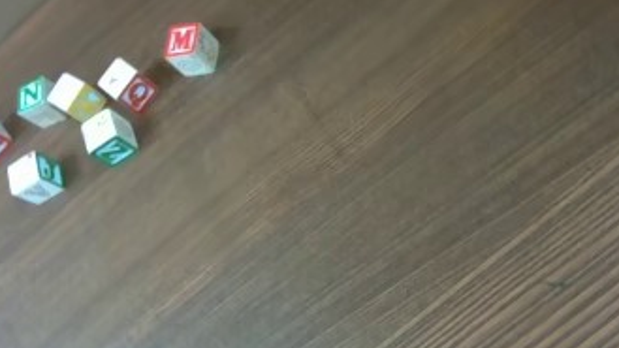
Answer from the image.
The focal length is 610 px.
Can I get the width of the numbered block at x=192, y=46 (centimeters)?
Something like 4.4 cm.
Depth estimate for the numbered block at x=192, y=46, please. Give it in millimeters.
Approximately 495 mm.
